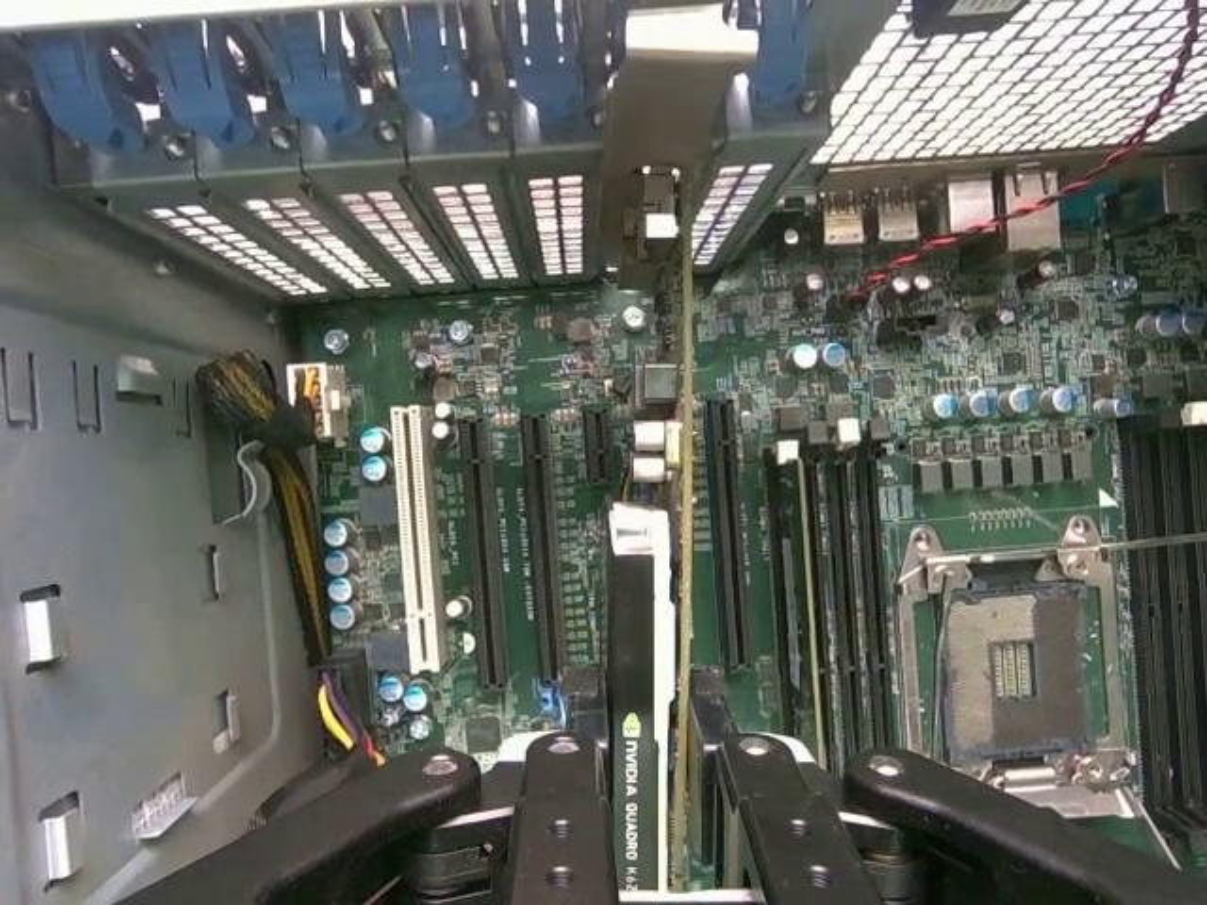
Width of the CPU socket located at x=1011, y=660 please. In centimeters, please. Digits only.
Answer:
7.7
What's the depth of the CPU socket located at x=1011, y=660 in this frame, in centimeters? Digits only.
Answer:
25.4
